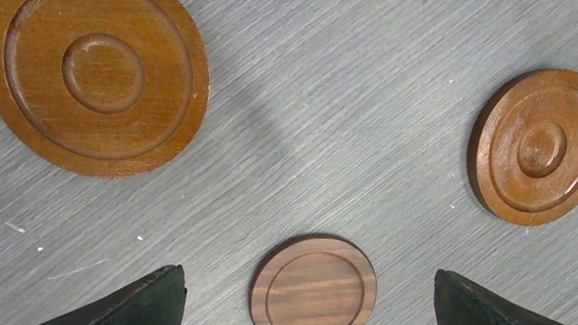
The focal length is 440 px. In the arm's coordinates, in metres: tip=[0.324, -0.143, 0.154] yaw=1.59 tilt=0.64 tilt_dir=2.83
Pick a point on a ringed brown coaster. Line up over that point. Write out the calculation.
Ringed brown coaster: at (93, 54)
Spot straight below the gripper: (259, 192)
Gap right in the image ≈ -0.085 m
Gap up in the image ≈ 0.080 m
Image right, in the arm's axes = (cos(yaw), sin(yaw)) = (cos(1.59), sin(1.59)) = (-0.019, 1.000)
Image up, in the arm's axes = (-sin(yaw), cos(yaw)) = (-1.000, -0.019)
Move = gap right · image right + gap up · image up = -0.085 · (-0.019, 1.000) + 0.080 · (-1.000, -0.019) = (-0.078, -0.087) m
Target = tip + move = (0.324, -0.143) + (-0.078, -0.087) = (0.246, -0.230) m
Distance to move = √((-0.078)² + (-0.087)²) = 0.117 m
Already lined up (within 0.02 m)? 0.117 ≥ 0.02, so no
